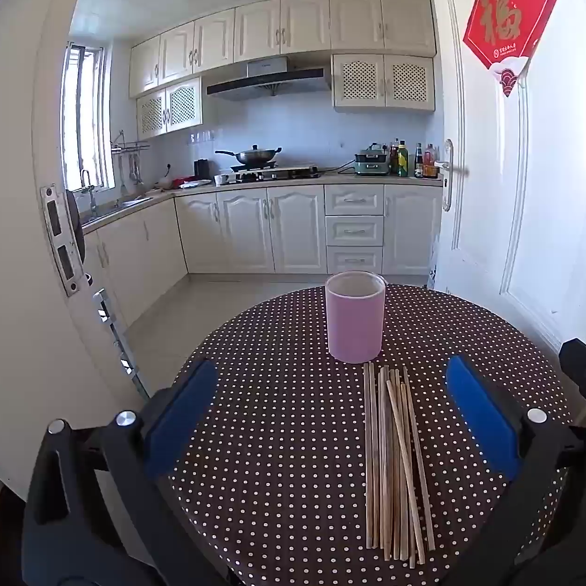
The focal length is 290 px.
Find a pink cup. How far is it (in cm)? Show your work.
Pixel: (357, 336)
Opposite edges: (355, 271), (355, 363)
Apparent size = 363 − 271 = 92 px
Actual size ≈ 13.1 cm
Depth = focal length × actual size / apparent size = 290 × 13.1 / 92 = 41.3 cm
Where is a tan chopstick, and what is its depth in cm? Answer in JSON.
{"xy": [422, 473], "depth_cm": 22.4}
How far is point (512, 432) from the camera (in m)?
0.066
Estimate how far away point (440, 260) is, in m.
1.037
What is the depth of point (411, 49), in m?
1.500
